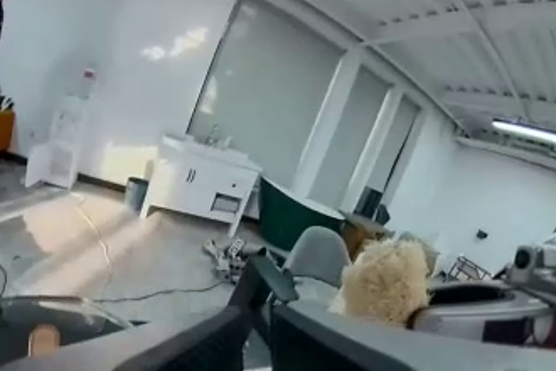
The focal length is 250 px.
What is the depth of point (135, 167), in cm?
248.8
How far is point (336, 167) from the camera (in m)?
3.33
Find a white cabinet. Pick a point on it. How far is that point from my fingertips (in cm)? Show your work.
Where the fingertips would meet: pixel (262, 291), depth ≈ 11.0 cm
White cabinet: pixel (201, 181), depth ≈ 226.0 cm
Forward = object depth − fingertip depth = 226.0 − 11.0 = 215.0 cm
Right of the fingertips ≈ -40.3 cm
Down from the fingertips ≈ 0.9 cm
Straight-line distance = √(forward² + right² + down²) = √(215.0² + (-40.3)² + 0.9²) = 218.7 cm
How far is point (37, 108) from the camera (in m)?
2.01
